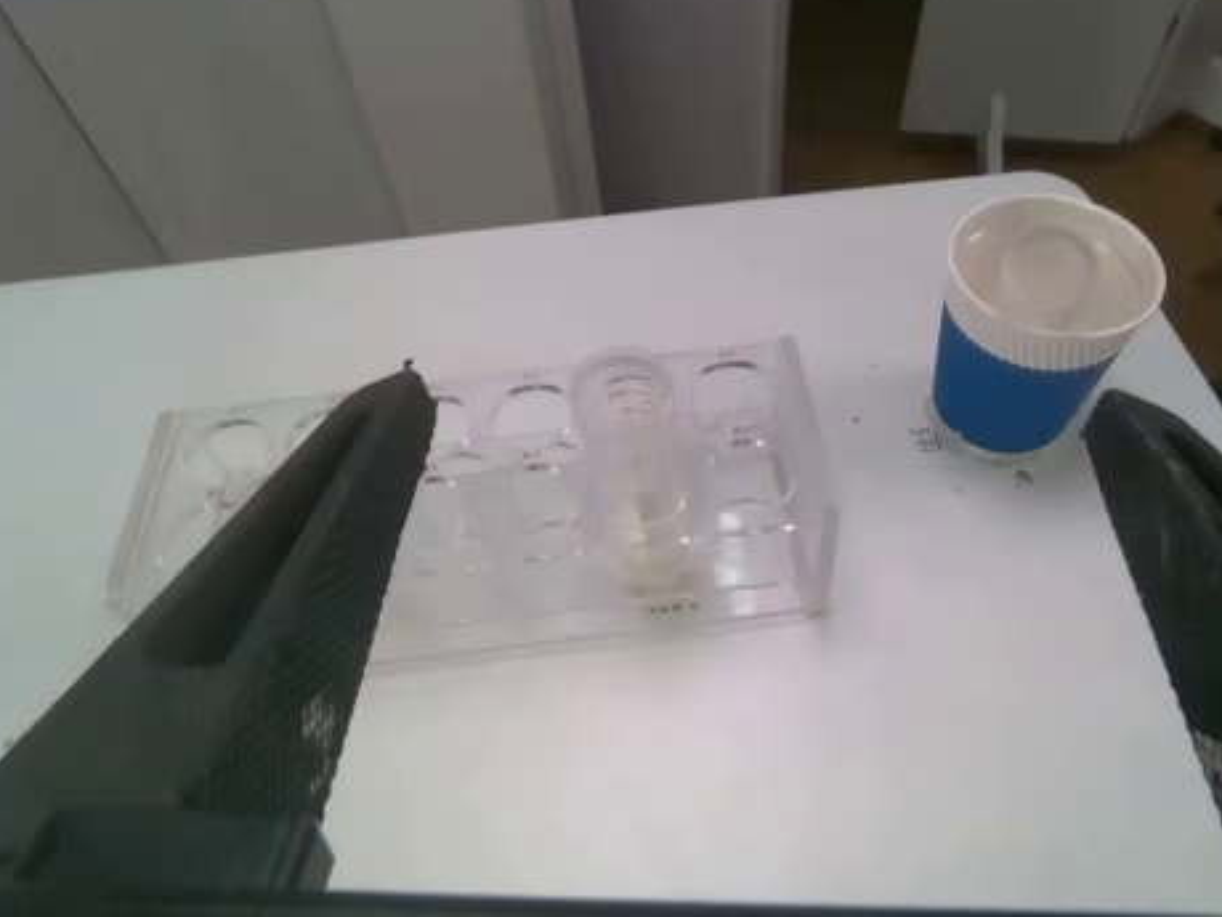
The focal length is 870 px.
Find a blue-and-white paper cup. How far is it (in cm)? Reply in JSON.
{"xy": [1055, 269], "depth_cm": 30.0}
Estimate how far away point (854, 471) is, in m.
0.374
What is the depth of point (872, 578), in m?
0.344
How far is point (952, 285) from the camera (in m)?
0.319
